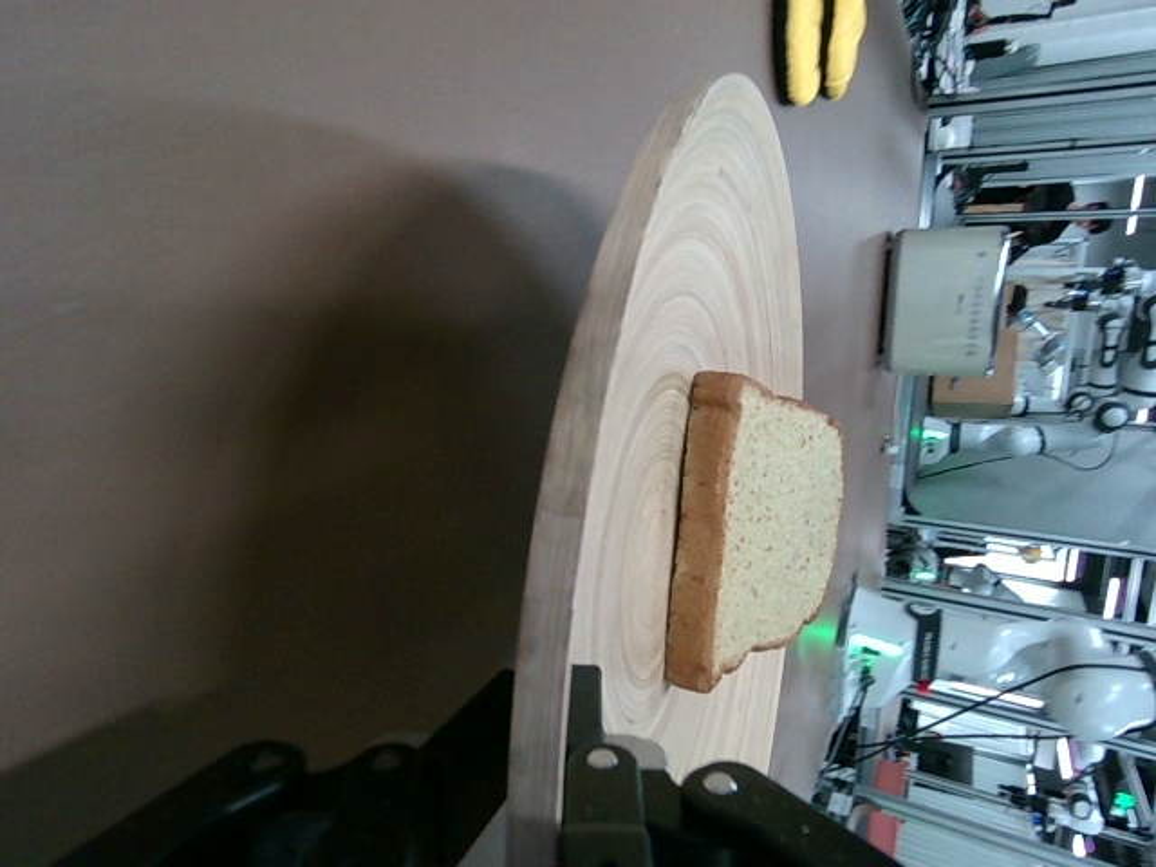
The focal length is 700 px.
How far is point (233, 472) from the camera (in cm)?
15.2
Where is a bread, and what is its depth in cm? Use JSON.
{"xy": [761, 506], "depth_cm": 25.4}
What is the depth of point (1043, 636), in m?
1.09
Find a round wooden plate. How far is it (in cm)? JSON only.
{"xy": [692, 293], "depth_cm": 21.2}
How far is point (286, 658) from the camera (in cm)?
16.9
